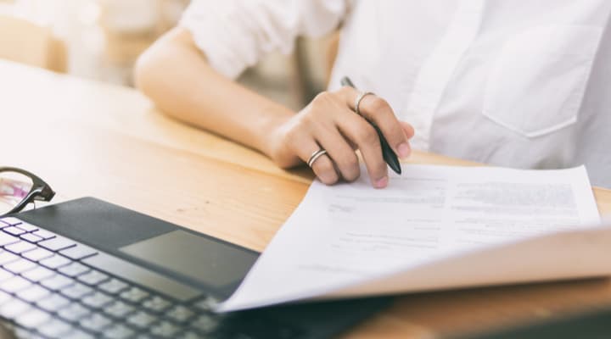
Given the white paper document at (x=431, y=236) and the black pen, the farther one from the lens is the black pen.
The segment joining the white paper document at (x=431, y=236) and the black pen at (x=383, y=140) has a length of 149 millimeters.
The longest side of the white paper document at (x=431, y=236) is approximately 286 millimeters.
